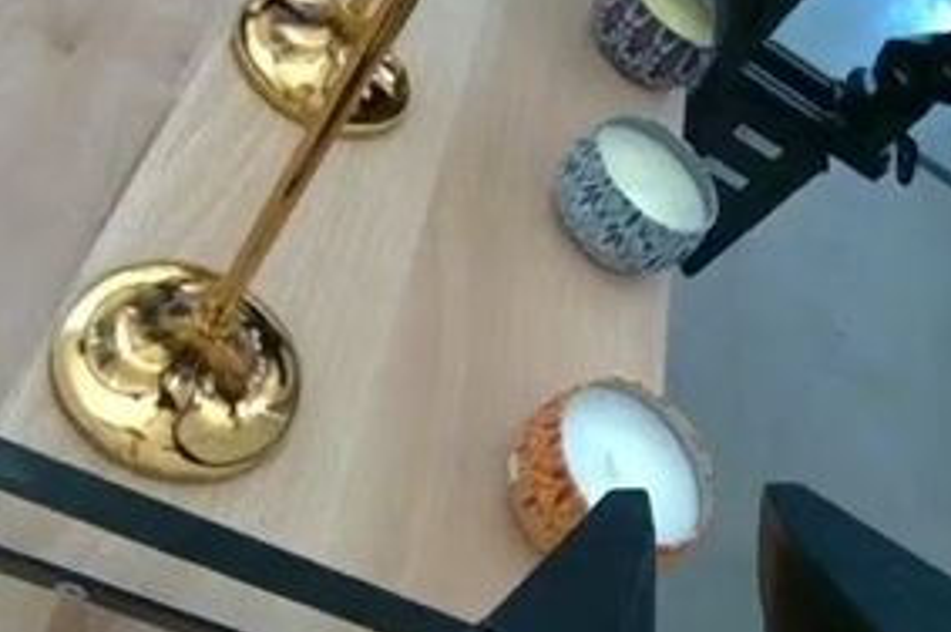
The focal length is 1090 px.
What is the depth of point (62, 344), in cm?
28.4
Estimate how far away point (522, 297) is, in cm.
40.1
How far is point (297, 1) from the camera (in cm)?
39.9
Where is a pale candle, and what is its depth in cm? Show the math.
Location: (643, 169)
Endpoints: (603, 126), (705, 228)
Size in pixels = √((705 - 603)² + (228 - 126)²) = 144 px
Physical size ≈ 5.7 cm
Depth = focal length · physical size / size in pixels = 1090 · 5.7 / 144 = 43.1 cm
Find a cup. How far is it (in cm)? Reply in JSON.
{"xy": [650, 21], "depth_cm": 49.8}
